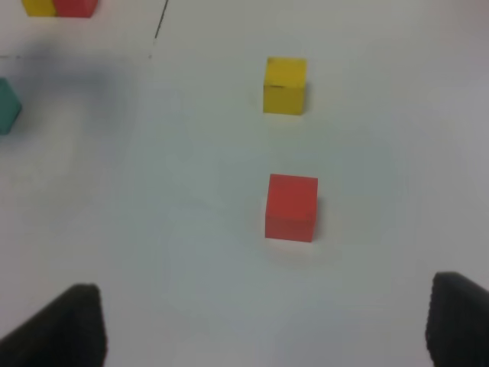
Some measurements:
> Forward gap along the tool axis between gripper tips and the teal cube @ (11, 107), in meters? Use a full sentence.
The axial distance from the jaws to the teal cube @ (11, 107) is 0.379 meters.
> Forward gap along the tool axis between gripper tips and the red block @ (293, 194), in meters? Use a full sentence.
The axial distance from the jaws to the red block @ (293, 194) is 0.244 meters.
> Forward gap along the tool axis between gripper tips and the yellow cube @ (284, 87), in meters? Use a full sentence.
The axial distance from the jaws to the yellow cube @ (284, 87) is 0.352 meters.
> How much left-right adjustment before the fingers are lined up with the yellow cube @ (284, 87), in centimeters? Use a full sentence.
Laterally, the yellow cube @ (284, 87) lies away from the gripper tips by 4.6 centimeters right.
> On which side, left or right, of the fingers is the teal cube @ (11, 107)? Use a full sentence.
Horizontally, the teal cube @ (11, 107) is offset from the gripper to the left.
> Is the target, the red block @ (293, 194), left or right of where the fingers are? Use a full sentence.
Horizontally, the red block @ (293, 194) is offset from the gripper to the right.
